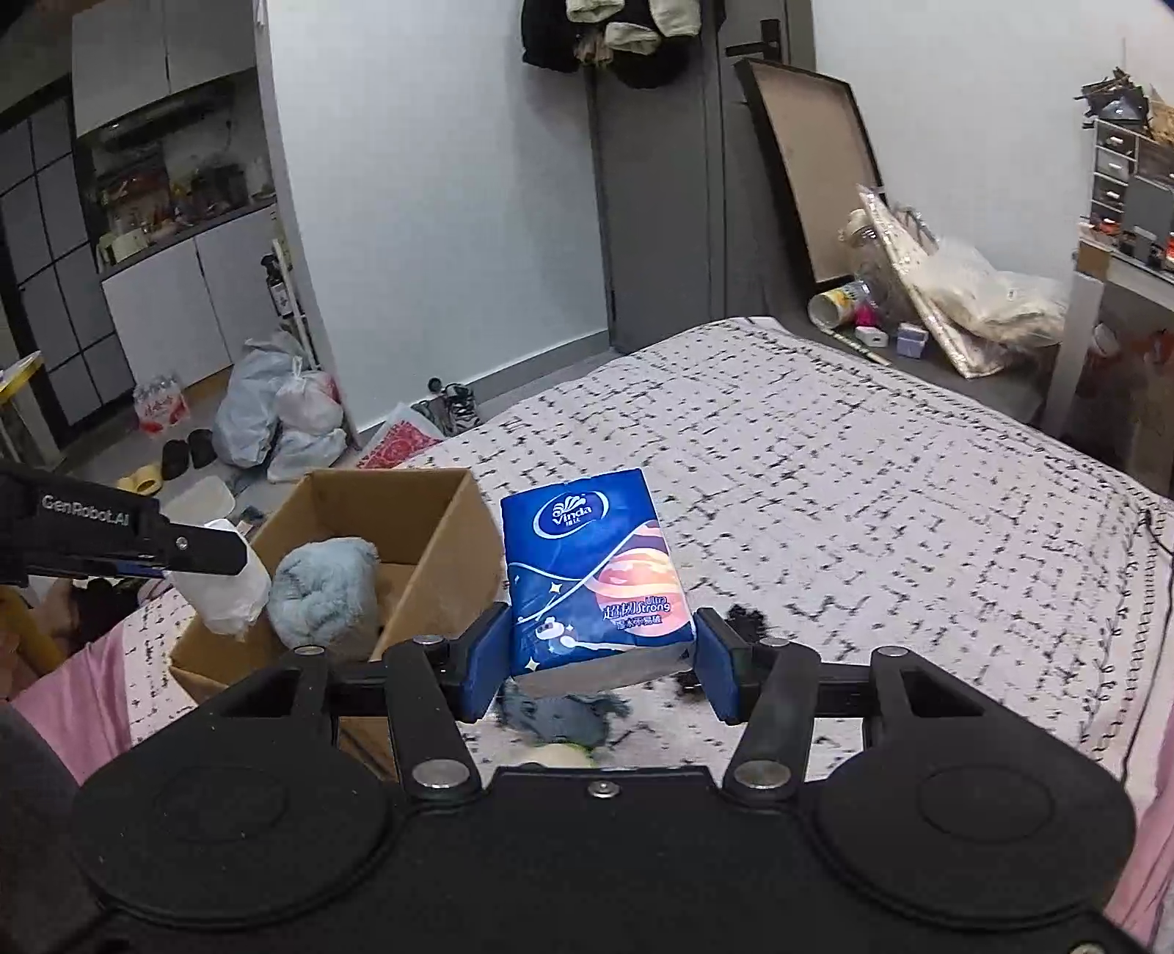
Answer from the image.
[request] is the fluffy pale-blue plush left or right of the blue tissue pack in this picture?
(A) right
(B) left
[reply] B
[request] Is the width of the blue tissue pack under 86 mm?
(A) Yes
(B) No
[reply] A
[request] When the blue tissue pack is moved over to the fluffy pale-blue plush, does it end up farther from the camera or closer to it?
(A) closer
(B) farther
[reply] B
